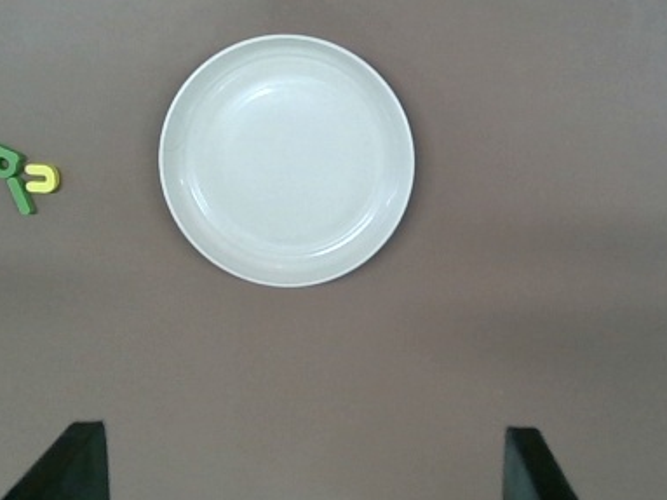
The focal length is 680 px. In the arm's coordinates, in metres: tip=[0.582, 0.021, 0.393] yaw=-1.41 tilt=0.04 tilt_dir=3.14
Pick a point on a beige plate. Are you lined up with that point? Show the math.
Beige plate: pixel (288, 162)
Going straight down, the gripper lands at: (341, 193)
Gap right in the image ≈ -0.042 m
Gap up in the image ≈ 0.026 m
Image right, in the arm's axes = (cos(yaw), sin(yaw)) = (cos(-1.41), sin(-1.41)) = (0.160, -0.987)
Image up, in the arm's axes = (-sin(yaw), cos(yaw)) = (0.987, 0.160)
Move = gap right × image right + gap up × image up = -0.042 × (0.160, -0.987) + 0.026 × (0.987, 0.160) = (0.019, 0.046) m
Goal = tip + move = (0.582, 0.021) + (0.019, 0.046) = (0.601, 0.067) m
Length of the move = √(0.019² + 0.046²) = 0.050 m
Lined up (within 0.02 m)? 0.050 ≥ 0.02, so no
